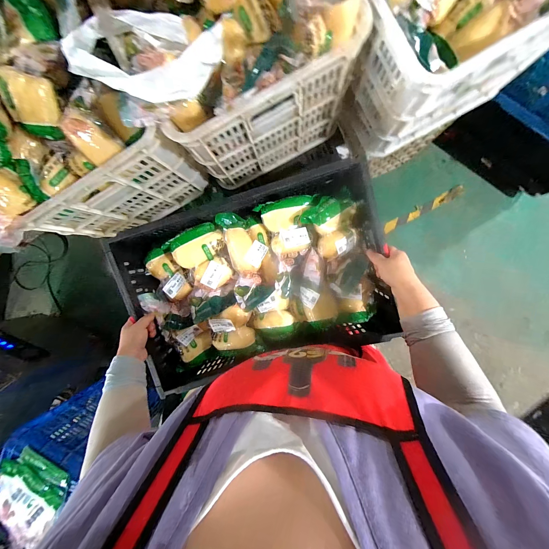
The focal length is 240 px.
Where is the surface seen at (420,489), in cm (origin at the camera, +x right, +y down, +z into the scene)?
(10.4, 15.3, 16.9)

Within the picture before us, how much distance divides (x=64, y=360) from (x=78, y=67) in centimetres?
123.5

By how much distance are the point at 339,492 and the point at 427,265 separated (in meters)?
1.393

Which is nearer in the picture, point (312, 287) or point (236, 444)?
point (236, 444)

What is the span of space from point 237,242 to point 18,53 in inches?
20.83

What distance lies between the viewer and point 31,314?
4.633 feet

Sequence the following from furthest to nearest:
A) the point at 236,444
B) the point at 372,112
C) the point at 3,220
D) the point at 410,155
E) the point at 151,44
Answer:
the point at 410,155, the point at 372,112, the point at 3,220, the point at 151,44, the point at 236,444

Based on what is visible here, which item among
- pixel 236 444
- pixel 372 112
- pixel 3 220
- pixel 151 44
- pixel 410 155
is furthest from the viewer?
pixel 410 155

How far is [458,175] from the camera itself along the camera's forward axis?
1268mm

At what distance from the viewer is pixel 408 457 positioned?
0.186 metres

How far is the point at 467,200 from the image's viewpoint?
124.4 centimetres

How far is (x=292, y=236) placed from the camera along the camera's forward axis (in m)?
0.562

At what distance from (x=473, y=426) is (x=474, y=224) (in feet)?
4.619

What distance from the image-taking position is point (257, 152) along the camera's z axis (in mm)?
632

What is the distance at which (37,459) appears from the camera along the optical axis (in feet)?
3.014

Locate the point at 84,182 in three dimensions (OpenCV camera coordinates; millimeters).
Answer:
(-399, -194, 501)

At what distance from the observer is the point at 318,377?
0.262 meters

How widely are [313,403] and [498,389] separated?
1.678 m

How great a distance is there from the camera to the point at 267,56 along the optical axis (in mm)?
390

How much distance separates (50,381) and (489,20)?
73.34 inches

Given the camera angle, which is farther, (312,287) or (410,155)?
(410,155)

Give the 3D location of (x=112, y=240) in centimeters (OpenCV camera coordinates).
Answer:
(-35.4, -7.4, 51.9)

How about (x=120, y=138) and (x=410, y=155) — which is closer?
(x=120, y=138)
